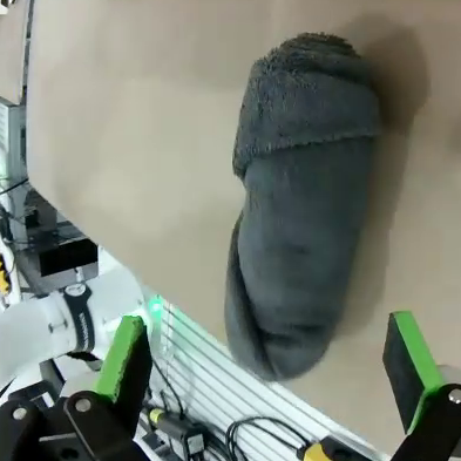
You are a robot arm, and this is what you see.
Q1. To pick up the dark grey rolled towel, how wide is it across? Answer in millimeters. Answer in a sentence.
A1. That'd be about 67 mm.

